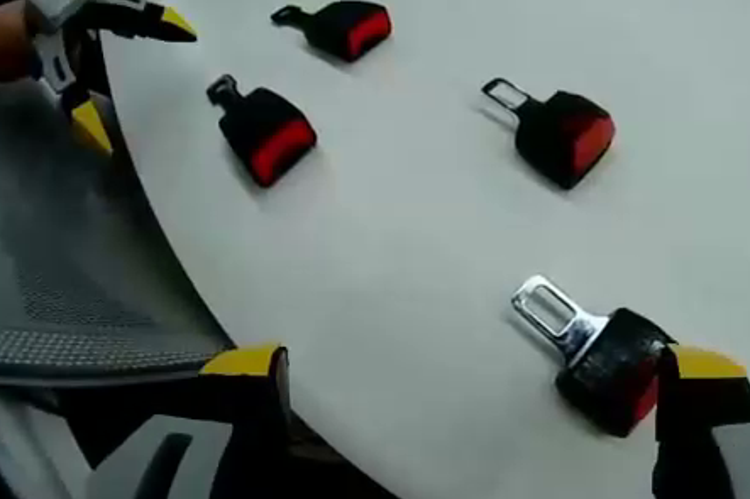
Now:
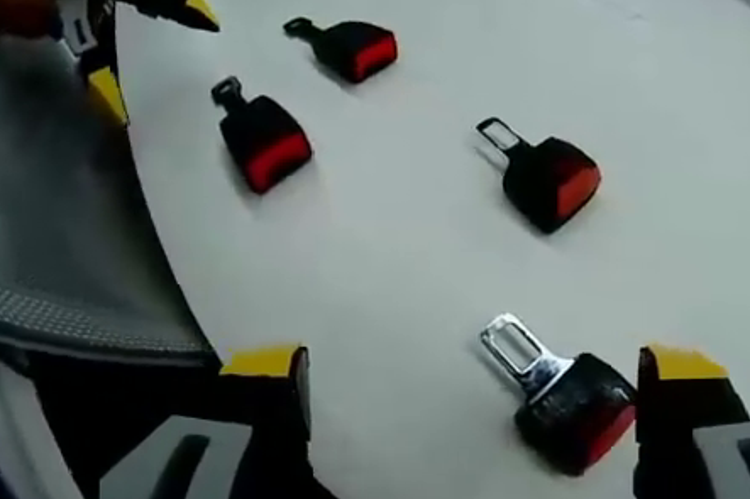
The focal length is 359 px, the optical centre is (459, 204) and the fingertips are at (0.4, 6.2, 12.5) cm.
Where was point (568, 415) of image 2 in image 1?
[610, 375]
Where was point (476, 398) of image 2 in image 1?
[512, 365]
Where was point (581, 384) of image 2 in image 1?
[620, 342]
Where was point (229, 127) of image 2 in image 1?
[228, 125]
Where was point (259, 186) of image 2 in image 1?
[266, 179]
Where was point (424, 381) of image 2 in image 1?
[457, 354]
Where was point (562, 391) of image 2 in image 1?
[602, 350]
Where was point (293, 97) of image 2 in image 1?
[290, 84]
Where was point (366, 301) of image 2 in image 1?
[388, 281]
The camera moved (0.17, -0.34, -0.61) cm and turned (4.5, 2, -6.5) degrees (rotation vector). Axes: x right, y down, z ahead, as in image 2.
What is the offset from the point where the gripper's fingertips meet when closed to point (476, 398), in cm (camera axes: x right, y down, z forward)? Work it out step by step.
Same point in image 1: (512, 365)
Lens distortion: too large to triangulate
Depth ≈ 15.6 cm
Right of the camera ≈ 0.8 cm
Down from the camera ≈ 9.4 cm
From the fingertips = (right, down, depth) − fingertips = (0.8, 9.4, 15.6) − (0.4, 6.2, 12.5) = (0.4, 3.2, 3.1) cm
Is that point where the fingertips would close? no
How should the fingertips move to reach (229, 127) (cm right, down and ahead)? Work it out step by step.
Same point in image 1: (228, 125)
Lens distortion: too large to triangulate
Depth ≈ 21.2 cm
Right of the camera ≈ -16.2 cm
Down from the camera ≈ -5.4 cm
From the fingertips = (right, down, depth) − fingertips = (-16.2, -5.4, 21.2) − (0.4, 6.2, 12.5) = (-16.6, -11.6, 8.7) cm
Is that point where the fingertips would close? no
